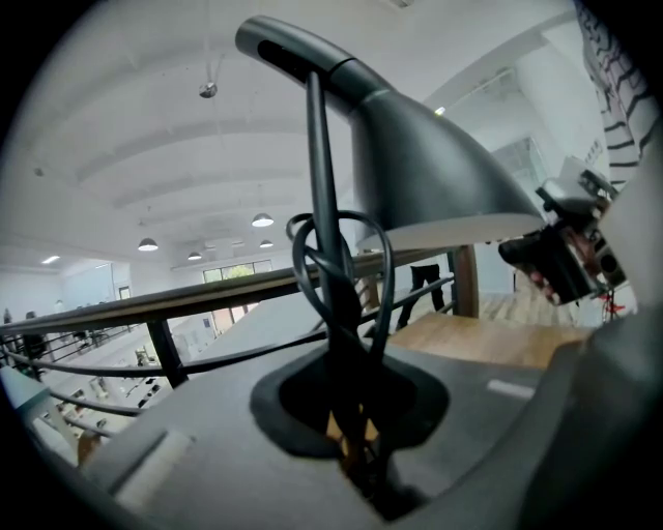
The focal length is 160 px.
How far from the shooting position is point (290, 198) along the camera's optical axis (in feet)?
15.438

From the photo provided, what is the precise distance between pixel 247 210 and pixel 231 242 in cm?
181.3

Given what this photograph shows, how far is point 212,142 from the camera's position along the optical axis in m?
2.089

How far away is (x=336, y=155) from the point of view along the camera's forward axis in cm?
234.9

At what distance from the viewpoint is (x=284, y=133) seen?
2.546m

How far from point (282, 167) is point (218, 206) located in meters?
2.285

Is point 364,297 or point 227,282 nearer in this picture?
point 227,282

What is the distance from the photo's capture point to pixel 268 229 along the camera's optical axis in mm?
5880

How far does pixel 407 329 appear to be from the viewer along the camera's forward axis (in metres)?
0.554

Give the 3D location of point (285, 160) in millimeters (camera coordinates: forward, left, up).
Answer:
(3283, 1224, 2456)

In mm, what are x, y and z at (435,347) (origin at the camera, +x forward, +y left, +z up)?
(391, -298, -255)

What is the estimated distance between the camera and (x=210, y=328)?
15.898 ft

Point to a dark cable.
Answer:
(391,276)

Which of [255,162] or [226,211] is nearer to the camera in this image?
[255,162]

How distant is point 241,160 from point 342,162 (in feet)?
7.784

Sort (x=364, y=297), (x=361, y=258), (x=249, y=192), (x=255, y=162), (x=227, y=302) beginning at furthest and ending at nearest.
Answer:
(x=249, y=192) → (x=255, y=162) → (x=364, y=297) → (x=361, y=258) → (x=227, y=302)

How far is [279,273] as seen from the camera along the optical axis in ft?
1.387

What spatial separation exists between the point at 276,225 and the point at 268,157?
2972mm
